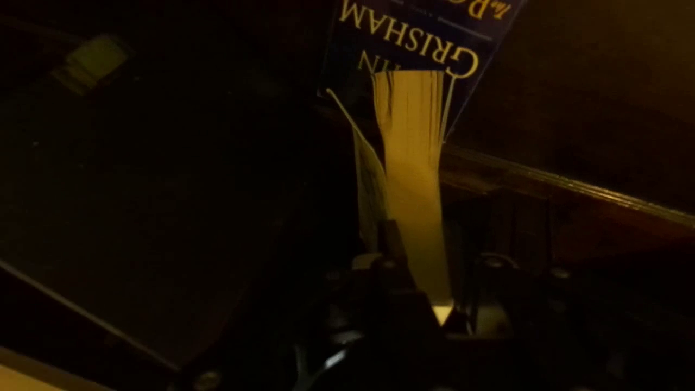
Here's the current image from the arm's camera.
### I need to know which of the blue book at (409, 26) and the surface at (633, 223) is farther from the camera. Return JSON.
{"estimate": "surface at (633, 223)"}

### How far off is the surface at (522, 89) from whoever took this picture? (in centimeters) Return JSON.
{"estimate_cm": 28.8}

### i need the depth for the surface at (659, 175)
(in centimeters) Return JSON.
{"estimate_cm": 30.0}

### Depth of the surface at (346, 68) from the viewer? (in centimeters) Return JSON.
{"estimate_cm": 28.3}

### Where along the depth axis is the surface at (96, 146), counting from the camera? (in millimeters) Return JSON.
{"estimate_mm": 211}

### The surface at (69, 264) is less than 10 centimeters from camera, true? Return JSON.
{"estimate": false}

